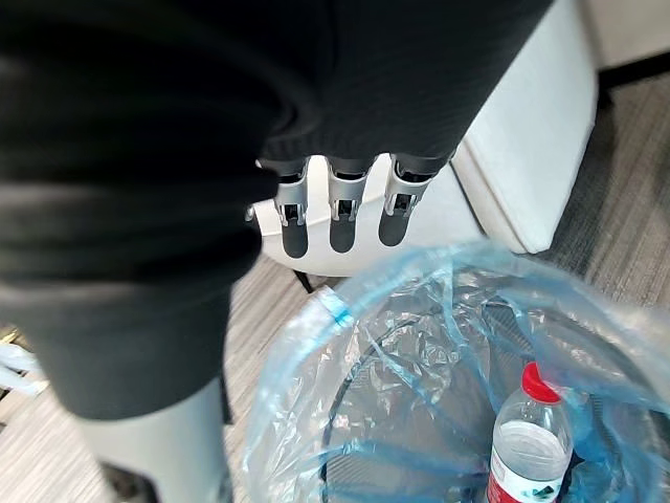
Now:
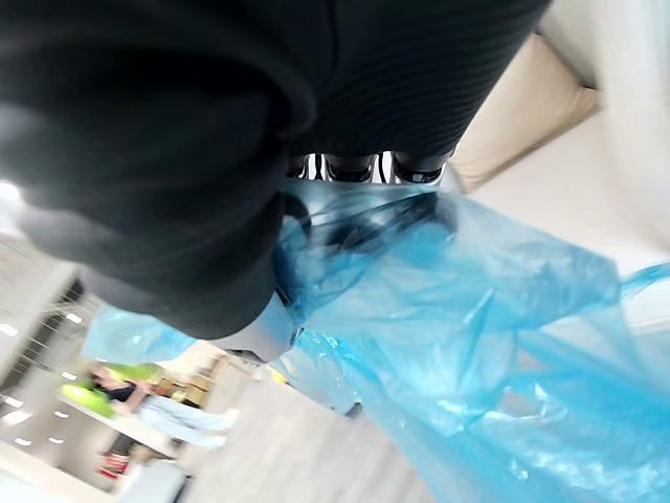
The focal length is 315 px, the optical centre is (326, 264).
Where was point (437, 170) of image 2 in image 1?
on the gripper
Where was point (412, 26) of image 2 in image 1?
on the gripper
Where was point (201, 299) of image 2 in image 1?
on the gripper
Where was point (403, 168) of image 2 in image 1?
on the gripper
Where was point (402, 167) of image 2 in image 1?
on the gripper
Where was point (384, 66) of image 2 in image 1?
on the gripper
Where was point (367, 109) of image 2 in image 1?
on the gripper
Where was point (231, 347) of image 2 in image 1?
on the gripper
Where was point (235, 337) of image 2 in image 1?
on the gripper
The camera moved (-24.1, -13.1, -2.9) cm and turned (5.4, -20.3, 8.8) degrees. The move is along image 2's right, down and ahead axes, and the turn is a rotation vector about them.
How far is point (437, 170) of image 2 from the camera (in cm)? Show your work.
Same point in image 1: it moves with the camera, so can't triangulate
Depth ≈ 10.3 cm
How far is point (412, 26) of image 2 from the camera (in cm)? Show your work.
Same point in image 1: it moves with the camera, so can't triangulate
Depth ≈ 4.5 cm
